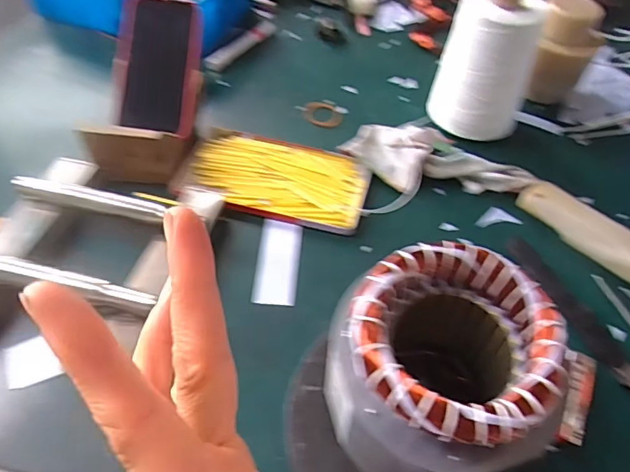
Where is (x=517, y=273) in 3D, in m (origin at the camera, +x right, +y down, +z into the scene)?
(0.132, 0.024, 0.302)

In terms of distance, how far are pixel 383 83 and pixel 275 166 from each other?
23.8 cm

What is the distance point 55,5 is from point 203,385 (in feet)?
2.470

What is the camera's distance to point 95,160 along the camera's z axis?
1.693ft

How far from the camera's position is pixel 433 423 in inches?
9.70

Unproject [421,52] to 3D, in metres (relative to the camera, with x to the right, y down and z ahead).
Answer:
(0.167, -0.287, 0.741)

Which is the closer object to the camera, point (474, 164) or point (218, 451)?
point (218, 451)

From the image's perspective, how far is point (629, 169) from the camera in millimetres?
661

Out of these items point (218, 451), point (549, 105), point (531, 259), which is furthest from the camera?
point (549, 105)

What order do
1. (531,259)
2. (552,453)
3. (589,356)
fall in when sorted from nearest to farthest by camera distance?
(552,453) < (589,356) < (531,259)

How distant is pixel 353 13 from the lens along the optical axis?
802 mm

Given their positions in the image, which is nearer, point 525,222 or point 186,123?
point 525,222

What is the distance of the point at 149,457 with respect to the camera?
0.127 m

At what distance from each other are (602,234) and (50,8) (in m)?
0.778

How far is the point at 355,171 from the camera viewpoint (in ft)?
1.826

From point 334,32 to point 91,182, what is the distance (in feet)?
1.444

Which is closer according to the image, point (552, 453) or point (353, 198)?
point (552, 453)

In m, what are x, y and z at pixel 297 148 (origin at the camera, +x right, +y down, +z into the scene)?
(-0.019, -0.105, 0.580)

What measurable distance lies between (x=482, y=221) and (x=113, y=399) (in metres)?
0.470

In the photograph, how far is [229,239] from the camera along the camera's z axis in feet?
1.627

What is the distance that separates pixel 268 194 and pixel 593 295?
0.351 metres

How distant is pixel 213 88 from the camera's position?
0.662 metres

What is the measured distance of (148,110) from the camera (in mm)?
562
